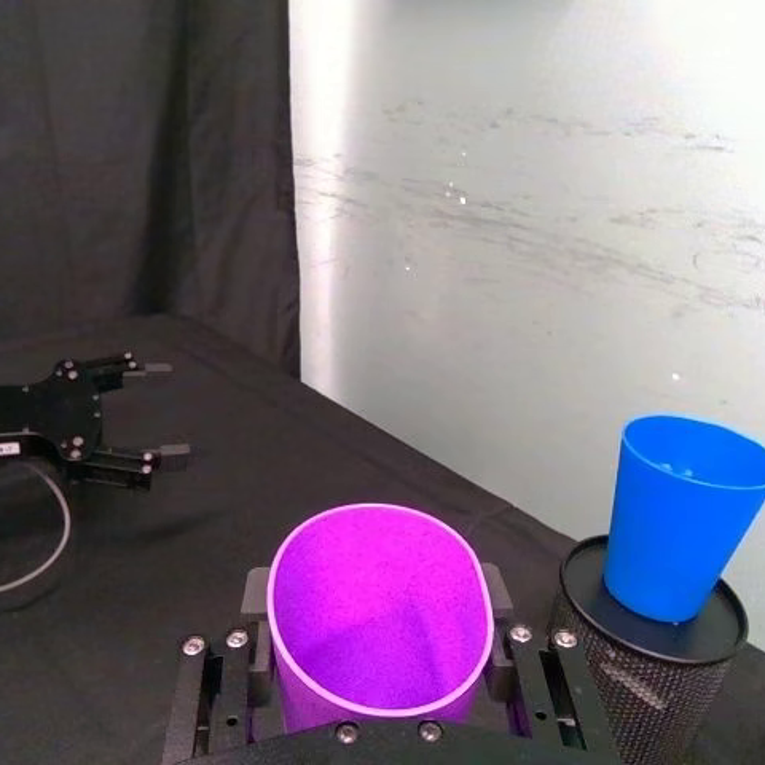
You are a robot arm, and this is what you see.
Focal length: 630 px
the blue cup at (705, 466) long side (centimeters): 9.5
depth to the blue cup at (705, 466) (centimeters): 29.6
